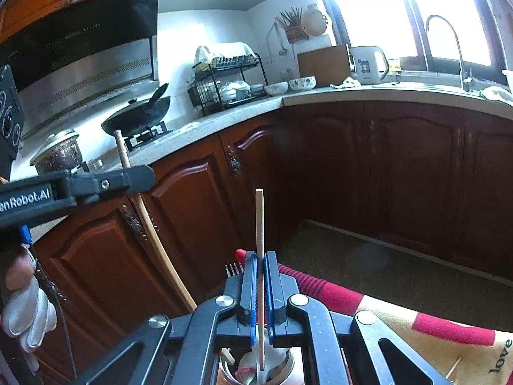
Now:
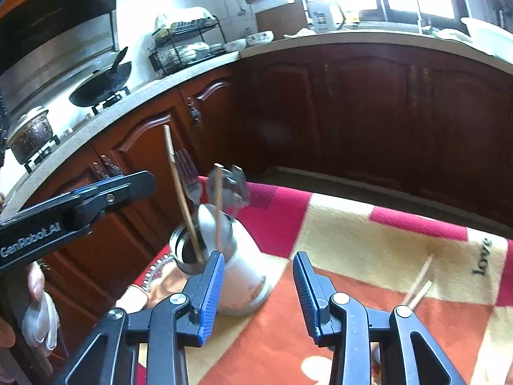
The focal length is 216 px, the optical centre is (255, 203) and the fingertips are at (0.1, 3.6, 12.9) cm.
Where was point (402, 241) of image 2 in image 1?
[436, 348]
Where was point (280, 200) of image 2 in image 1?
[328, 297]
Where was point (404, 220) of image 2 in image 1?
[442, 329]
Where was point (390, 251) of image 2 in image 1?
[424, 356]
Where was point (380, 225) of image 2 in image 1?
[421, 334]
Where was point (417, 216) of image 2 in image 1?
[454, 323]
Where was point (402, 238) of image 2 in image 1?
[438, 345]
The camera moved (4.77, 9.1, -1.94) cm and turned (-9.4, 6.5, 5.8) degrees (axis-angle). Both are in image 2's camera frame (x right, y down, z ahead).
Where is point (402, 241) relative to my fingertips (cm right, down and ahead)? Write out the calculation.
Match in image 1: (436, 348)
Lens distortion: too large to triangulate
Depth by eye ≈ 23.5 cm
Right of the camera ≈ 19.6 cm
Down from the camera ≈ 5.0 cm
Offset = (right, down, depth) − fingertips = (19.6, 5.0, 23.5) − (0.1, 3.6, 12.9) = (19.5, 1.4, 10.6) cm
Between the fingers? no
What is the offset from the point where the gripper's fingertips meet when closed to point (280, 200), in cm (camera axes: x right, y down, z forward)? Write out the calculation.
Match in image 1: (328, 297)
Lens distortion: too large to triangulate
Depth by eye ≈ 34.7 cm
Right of the camera = (x − centre x) × depth / focal length = (280 − 255) × 34.7 / 216 = 4.0 cm
Down from the camera = (y − centre y) × depth / focal length = (200 − 203) × 34.7 / 216 = -0.5 cm
Offset = (right, down, depth) − fingertips = (4.0, -0.5, 34.7) − (0.1, 3.6, 12.9) = (3.9, -4.1, 21.8) cm
Between the fingers? no
